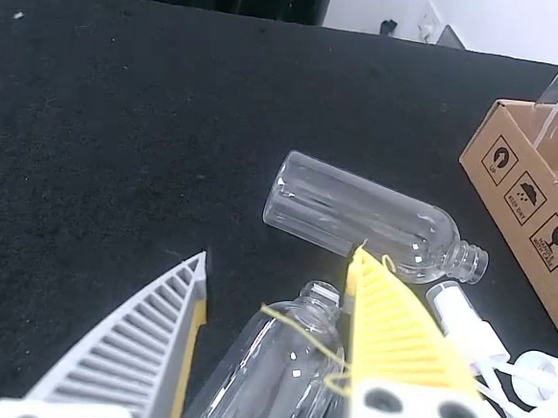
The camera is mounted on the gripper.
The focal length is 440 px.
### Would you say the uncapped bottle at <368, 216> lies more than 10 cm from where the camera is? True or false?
true

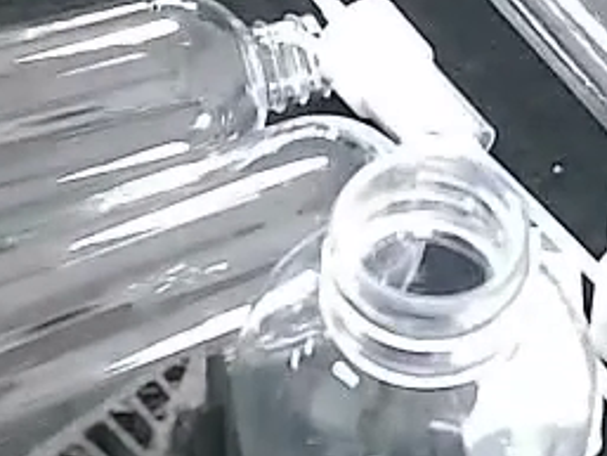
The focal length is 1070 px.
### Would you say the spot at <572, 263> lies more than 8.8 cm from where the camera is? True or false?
true

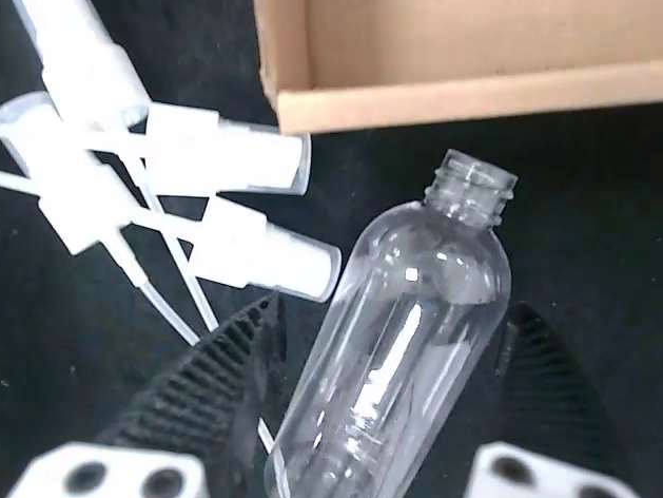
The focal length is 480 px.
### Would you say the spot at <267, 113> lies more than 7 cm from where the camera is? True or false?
true

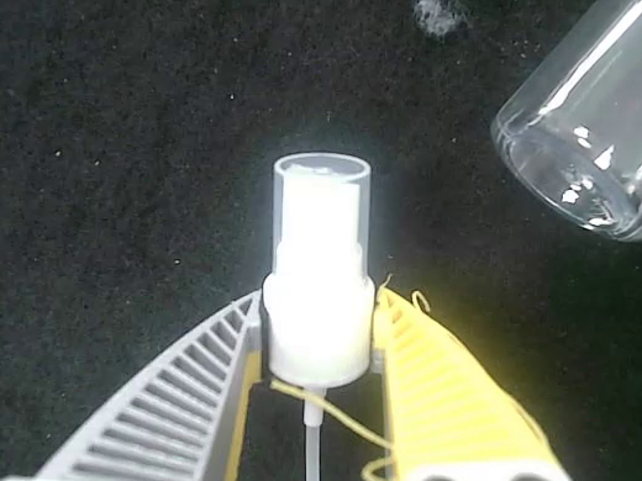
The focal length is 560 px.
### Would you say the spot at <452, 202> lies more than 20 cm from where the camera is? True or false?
false

